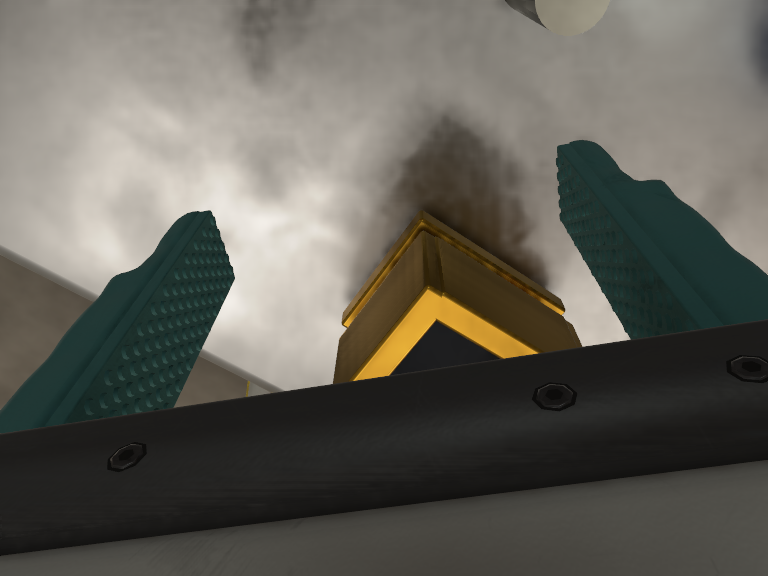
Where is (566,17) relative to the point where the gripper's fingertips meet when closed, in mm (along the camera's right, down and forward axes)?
(63, -73, 32)

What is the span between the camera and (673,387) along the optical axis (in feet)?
0.216

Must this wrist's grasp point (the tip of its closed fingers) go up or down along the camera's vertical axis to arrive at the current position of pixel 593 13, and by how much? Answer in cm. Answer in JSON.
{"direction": "up", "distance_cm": 7.4}

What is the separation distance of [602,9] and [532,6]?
0.94 inches

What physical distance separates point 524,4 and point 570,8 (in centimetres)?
2.6

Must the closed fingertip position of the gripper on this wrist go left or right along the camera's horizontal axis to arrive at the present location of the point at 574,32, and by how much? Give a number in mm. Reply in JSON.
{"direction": "right", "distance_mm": 67}

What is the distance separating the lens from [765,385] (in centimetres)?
6.3

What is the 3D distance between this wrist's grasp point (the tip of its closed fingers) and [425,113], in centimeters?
14.6

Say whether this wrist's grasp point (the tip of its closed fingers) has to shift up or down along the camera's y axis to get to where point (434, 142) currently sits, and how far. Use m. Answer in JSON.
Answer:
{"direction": "up", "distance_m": 0.054}

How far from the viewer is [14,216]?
1.131 ft

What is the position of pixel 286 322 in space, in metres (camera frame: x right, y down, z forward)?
(-0.059, 0.021, 0.376)

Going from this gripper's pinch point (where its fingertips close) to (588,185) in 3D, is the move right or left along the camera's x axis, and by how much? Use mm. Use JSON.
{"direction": "right", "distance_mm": 47}

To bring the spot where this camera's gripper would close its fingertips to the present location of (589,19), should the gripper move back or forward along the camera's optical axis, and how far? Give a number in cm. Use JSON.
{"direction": "forward", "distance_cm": 3.3}

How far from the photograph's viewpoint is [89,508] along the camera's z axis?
67 millimetres

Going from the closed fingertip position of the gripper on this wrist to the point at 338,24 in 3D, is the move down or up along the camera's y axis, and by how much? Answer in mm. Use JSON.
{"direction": "up", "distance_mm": 103}

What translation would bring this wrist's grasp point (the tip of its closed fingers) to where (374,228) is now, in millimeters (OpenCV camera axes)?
(-6, -12, 160)

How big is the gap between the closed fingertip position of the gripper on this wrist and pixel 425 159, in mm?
149

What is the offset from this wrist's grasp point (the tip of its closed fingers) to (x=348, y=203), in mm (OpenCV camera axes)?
(-20, -25, 153)

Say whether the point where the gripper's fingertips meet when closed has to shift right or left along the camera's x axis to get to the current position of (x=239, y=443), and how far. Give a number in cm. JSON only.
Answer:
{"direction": "left", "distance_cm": 1.7}
